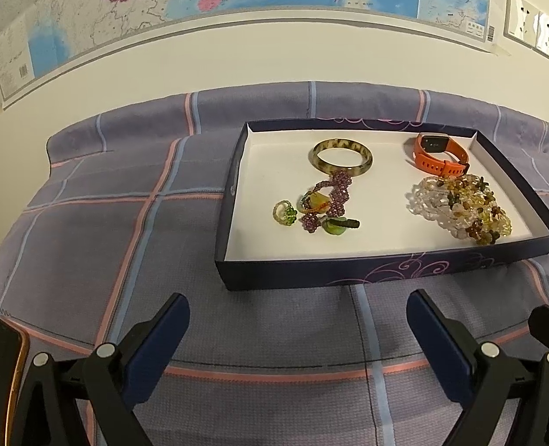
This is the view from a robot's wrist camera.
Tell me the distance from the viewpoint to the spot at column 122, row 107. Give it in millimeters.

Roughly 349 mm.

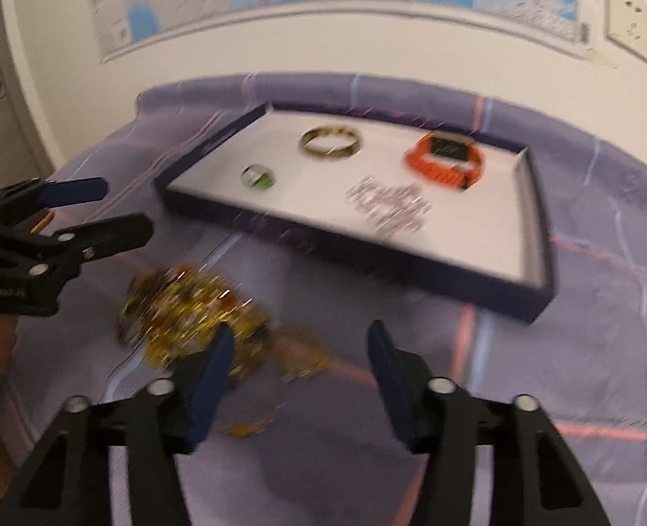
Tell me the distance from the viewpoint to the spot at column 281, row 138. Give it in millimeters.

Roughly 311 mm.

